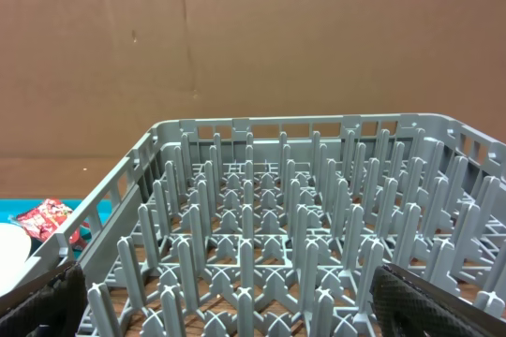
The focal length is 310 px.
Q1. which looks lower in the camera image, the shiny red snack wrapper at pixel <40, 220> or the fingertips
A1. The fingertips.

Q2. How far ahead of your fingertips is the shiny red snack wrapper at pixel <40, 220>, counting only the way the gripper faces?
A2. 0.267 meters.

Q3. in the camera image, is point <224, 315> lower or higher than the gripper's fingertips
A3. Lower.

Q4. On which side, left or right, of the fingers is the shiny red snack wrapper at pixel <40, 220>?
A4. Left.

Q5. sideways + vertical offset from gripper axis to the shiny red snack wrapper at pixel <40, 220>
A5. 0.256 meters to the left, 0.164 meters down.

